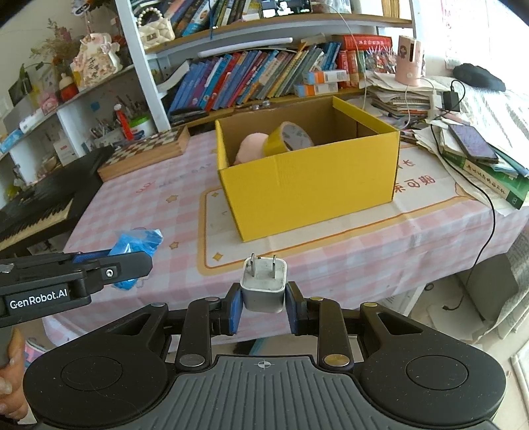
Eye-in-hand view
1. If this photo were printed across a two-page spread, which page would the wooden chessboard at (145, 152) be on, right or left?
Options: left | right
left
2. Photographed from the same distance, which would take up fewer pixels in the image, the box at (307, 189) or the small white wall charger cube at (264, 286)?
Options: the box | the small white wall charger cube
the small white wall charger cube
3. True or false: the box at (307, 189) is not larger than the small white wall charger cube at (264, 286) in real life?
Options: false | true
false
